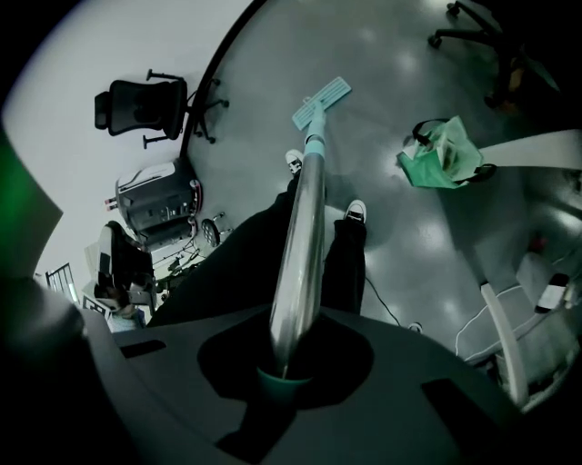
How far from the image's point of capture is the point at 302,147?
753 mm

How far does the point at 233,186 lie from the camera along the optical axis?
4.071ft

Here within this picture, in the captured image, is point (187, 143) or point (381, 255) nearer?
point (381, 255)

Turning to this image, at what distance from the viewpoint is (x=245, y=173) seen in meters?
1.091

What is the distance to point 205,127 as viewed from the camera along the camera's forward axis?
104.6 centimetres

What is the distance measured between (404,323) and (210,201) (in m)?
2.291

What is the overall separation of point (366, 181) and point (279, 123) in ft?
2.191

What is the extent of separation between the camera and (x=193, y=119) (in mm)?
1301

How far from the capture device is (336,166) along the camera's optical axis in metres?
0.692

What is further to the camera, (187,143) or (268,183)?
(187,143)

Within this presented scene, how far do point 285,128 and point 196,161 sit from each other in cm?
149.2

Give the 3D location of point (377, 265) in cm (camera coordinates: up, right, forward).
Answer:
(-19.0, 50.2, 71.4)

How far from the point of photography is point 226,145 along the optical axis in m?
1.106

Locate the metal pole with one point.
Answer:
(301, 237)

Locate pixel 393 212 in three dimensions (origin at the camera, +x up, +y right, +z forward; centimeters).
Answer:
(10.2, 51.1, 59.7)

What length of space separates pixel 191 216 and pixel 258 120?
6.889 ft

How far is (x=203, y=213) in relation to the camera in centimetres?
188.6
